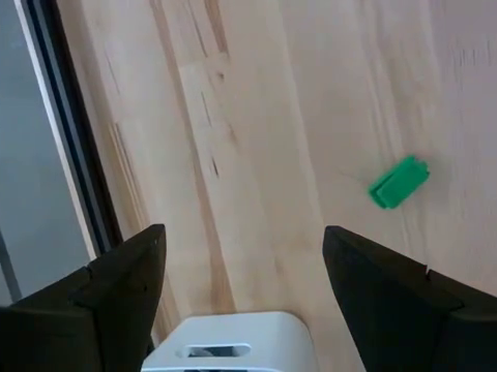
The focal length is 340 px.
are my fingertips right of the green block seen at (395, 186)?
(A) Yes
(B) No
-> (B)
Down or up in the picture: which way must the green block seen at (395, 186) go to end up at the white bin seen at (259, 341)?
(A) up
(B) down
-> (B)
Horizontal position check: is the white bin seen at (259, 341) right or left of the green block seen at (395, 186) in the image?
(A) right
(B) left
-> (B)
